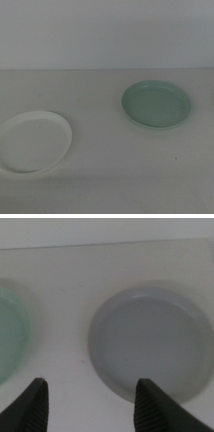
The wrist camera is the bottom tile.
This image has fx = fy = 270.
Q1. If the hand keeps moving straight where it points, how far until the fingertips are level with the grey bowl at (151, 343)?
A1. 0.280 meters.

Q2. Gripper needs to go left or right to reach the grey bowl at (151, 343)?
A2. Right.

